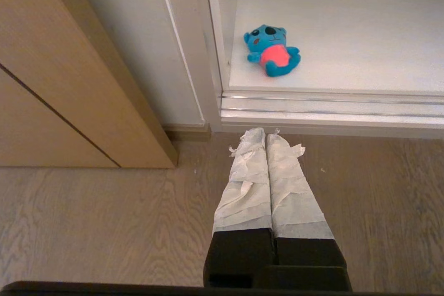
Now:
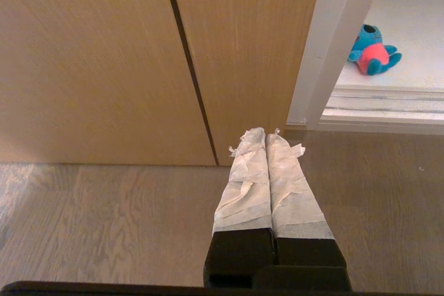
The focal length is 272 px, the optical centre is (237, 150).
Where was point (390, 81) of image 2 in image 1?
[295, 82]
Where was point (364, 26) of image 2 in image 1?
[266, 28]
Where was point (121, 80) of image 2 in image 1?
out of view
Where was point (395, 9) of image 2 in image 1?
[311, 11]
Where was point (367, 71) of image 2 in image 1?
[267, 73]
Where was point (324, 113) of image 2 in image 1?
[225, 115]
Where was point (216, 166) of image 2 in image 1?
[120, 168]
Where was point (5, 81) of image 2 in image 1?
out of view
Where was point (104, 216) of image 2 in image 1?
[6, 217]
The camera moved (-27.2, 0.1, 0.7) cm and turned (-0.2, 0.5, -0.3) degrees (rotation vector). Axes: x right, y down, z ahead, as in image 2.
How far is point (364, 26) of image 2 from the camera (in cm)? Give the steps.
In image 1: (266, 28)
Lens distortion: small
Without the rotation = (266, 28) rotated by (0.2, -0.5, 0.3) degrees = (264, 27)
Parallax in x = 264 − 364 = -100 px
Pixels from centre = 264 − 237 = 27 px
Depth = (focal length × move right − pixels from centre × move ahead) / parallax = (272 × (-27.2) − 27 × 0.7) / (-100) = (-7398.4 − 18.9) / (-100) = -7417.3 / (-100) = 74.2 cm
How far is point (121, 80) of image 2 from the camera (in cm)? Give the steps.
In image 1: out of view, so can't triangulate
Depth by eye ≈ 41.1 cm
